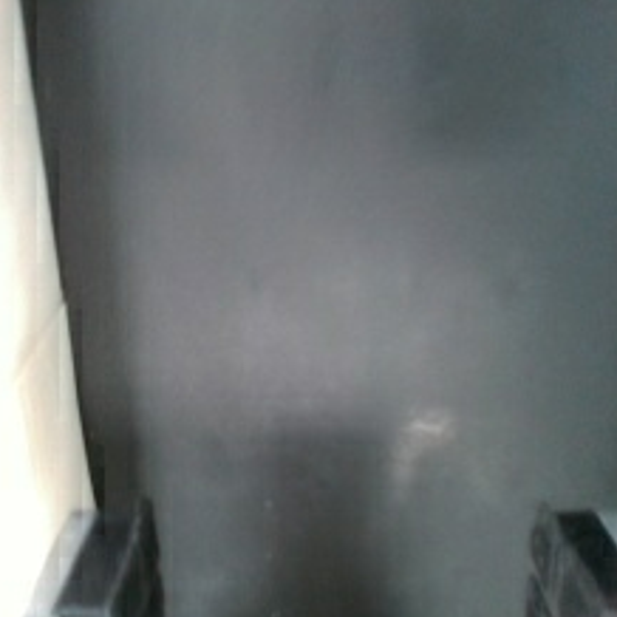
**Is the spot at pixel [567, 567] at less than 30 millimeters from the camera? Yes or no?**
no

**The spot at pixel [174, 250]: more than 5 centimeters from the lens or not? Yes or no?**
yes

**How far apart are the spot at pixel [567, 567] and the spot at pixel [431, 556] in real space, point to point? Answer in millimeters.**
76 millimeters

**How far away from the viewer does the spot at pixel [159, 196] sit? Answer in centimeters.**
11.2 centimeters

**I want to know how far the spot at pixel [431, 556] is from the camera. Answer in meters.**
0.147 meters

